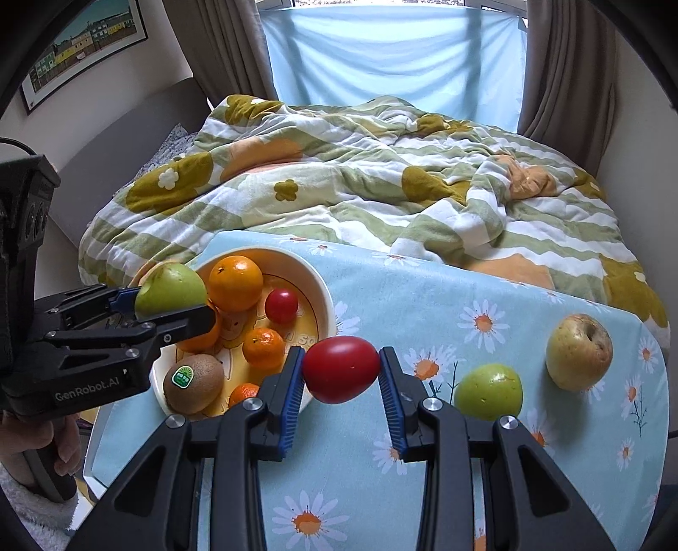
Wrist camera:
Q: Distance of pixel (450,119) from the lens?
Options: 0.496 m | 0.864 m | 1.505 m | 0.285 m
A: 0.864 m
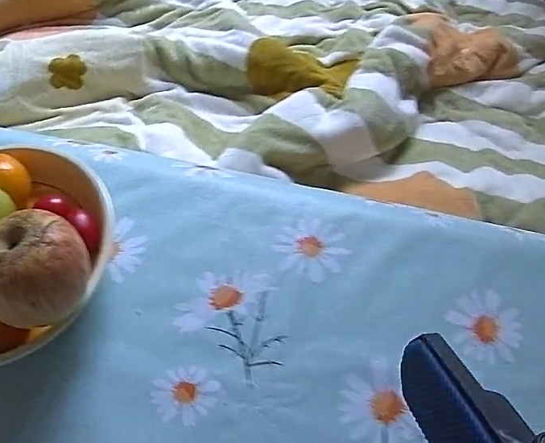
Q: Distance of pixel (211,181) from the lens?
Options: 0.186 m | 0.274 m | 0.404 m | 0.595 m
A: 0.404 m
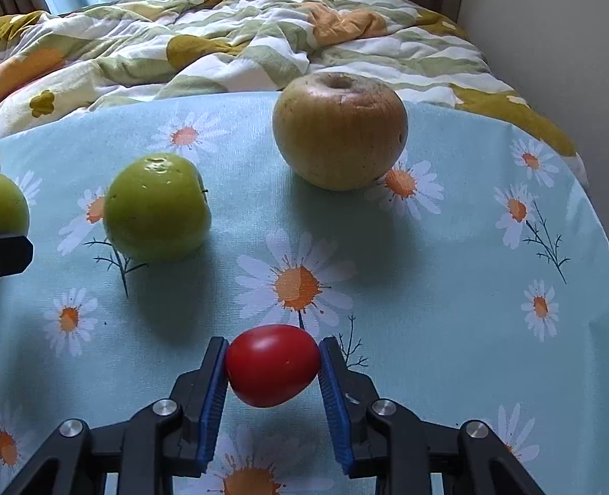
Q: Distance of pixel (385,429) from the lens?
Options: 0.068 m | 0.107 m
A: 0.068 m
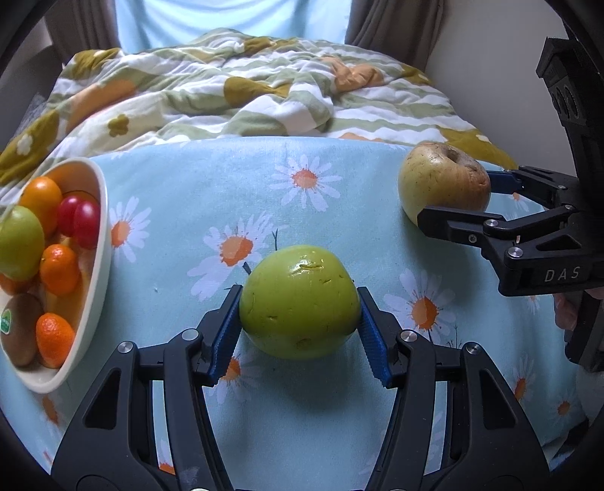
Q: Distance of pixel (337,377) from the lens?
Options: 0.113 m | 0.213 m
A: 0.113 m
